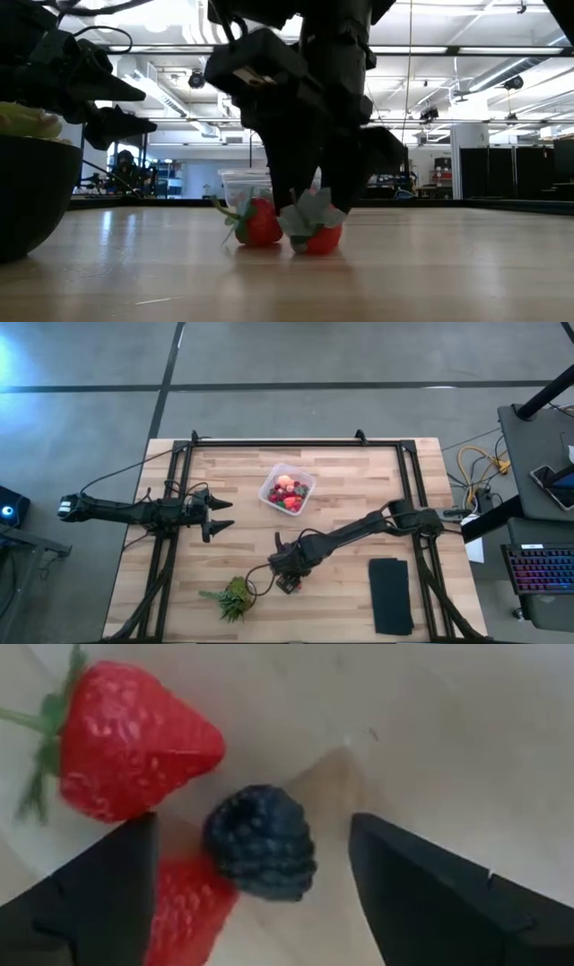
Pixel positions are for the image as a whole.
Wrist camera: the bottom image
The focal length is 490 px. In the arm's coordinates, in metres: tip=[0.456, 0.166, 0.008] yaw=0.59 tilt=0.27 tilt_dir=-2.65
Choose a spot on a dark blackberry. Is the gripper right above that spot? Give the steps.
Dark blackberry: at (260, 842)
Spot straight below the gripper: (268, 835)
Error right in the image: about -0.001 m
Error up in the image: about 0.001 m
Image right, in the arm's axes = (cos(yaw), sin(yaw)) = (cos(0.59), sin(0.59)) = (0.831, 0.556)
Image up, in the arm's axes = (-sin(yaw), cos(yaw)) = (-0.556, 0.831)
Move = error right * image right + error up * image up = -0.001 * (0.831, 0.556) + 0.001 * (-0.556, 0.831) = (-0.001, 0.000) m
New position = tip + move = (0.456, 0.166) + (-0.001, 0.000) = (0.455, 0.166) m
Distance to move = sqrt((-0.001)^2 + 0.000^2) = 0.001 m
Lined up (within 0.02 m)? 0.001 < 0.02, so yes
